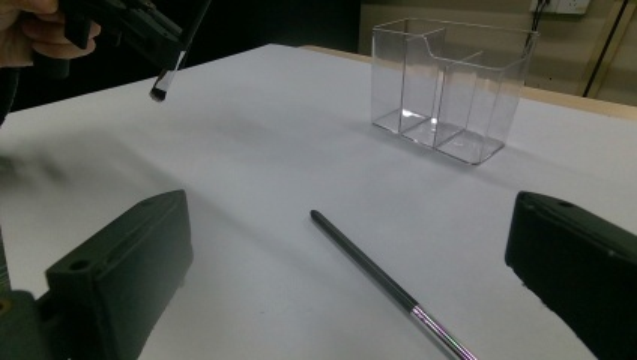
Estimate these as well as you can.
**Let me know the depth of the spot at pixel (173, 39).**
8 inches or so.

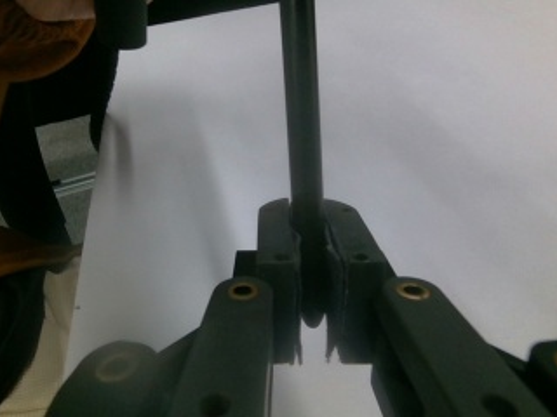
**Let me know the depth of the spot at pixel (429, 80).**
12 inches or so.

